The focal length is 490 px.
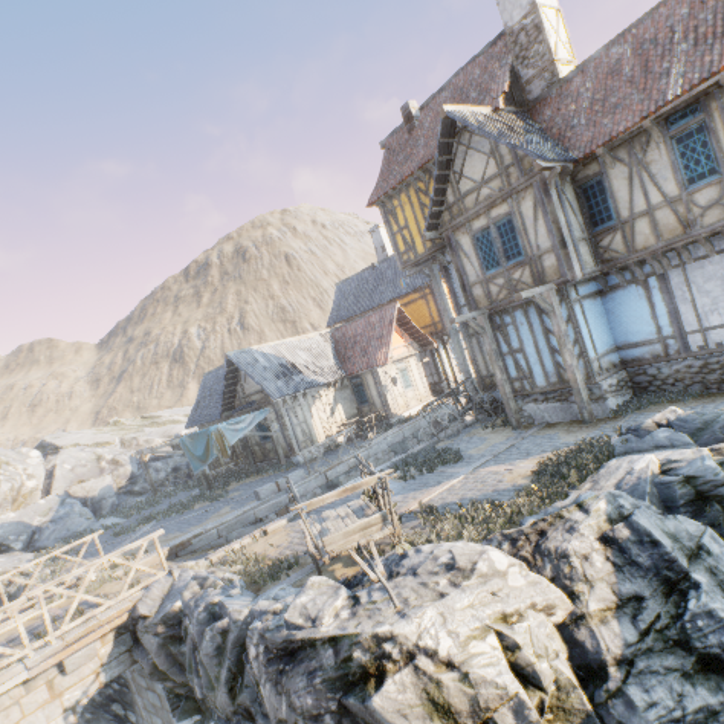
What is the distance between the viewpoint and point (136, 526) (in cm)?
2072

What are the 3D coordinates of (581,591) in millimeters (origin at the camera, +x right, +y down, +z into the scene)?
(2985, 3148, 6495)

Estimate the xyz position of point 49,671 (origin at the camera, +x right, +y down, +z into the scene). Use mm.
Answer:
(-6473, 6428, 9778)

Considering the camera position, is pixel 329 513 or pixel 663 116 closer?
pixel 329 513

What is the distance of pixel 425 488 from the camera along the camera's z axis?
12.8 metres

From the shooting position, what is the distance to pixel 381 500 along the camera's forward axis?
31.5 ft

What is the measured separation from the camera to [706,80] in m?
10.9

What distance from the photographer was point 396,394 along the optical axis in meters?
27.1

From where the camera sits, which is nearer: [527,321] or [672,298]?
[672,298]

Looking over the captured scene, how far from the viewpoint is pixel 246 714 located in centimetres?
803

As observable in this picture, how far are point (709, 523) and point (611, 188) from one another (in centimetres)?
914

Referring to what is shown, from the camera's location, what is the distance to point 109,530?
75.1ft

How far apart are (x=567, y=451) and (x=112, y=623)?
10714 mm

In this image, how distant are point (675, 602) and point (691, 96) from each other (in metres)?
10.8

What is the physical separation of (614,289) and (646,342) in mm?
1790

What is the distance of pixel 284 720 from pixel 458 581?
3.33 metres

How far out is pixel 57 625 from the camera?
36.5ft

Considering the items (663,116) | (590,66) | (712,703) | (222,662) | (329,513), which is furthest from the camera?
(590,66)

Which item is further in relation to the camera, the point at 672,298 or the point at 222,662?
the point at 672,298

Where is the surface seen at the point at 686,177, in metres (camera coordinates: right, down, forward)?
(7.71, -4.33, 11.88)

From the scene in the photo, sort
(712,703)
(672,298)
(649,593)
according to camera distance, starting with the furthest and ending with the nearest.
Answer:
(672,298), (649,593), (712,703)

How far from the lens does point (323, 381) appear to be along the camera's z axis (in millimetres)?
26041

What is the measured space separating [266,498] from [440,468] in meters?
6.87
